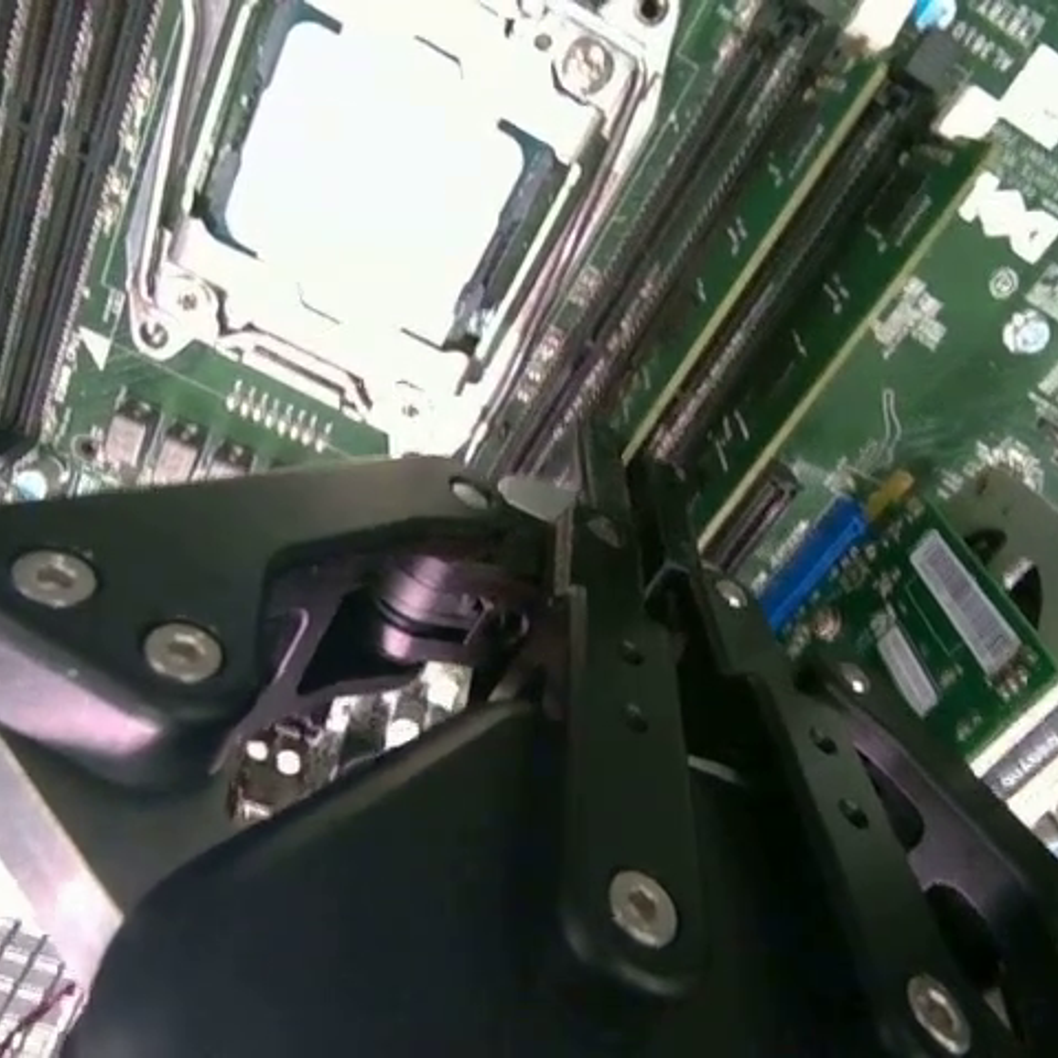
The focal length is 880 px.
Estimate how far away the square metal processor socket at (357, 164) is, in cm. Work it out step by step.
Real size ≈ 7.5 cm
Edges: (172, 92), (580, 252)
Apparent size = √((580 − 172)² + (252 − 92)²) = 438 px
Depth = focal length × real size / apparent size = 880 × 7.5 / 438 = 15.1 cm
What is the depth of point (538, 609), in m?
0.117
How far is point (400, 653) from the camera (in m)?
0.110
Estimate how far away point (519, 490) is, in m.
0.139
